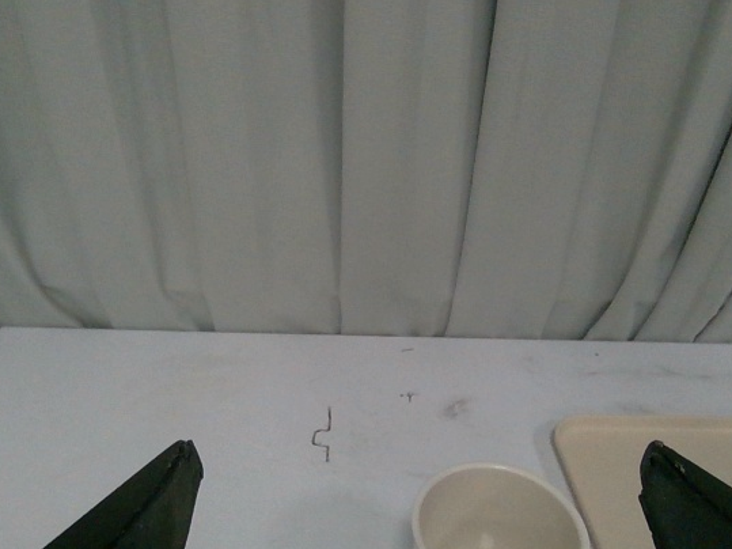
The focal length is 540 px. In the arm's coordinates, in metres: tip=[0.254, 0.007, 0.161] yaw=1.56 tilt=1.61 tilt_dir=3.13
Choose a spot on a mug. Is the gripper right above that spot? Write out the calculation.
Mug: pixel (500, 540)
Spot straight below the gripper: below the image
Offset right in the image: about 0.096 m
Offset up in the image: about 0.180 m
Image right, in the arm's axes = (cos(yaw), sin(yaw)) = (cos(1.56), sin(1.56)) = (0.011, 1.000)
Image up, in the arm's axes = (-sin(yaw), cos(yaw)) = (-1.000, 0.011)
Move = offset right * image right + offset up * image up = 0.096 * (0.011, 1.000) + 0.180 * (-1.000, 0.011) = (-0.179, 0.098) m
New position = tip + move = (0.254, 0.007) + (-0.179, 0.098) = (0.075, 0.105) m
Length of the move = sqrt((-0.179)^2 + 0.098^2) = 0.204 m
Lined up (within 0.02 m)? 0.204 >= 0.02, so no
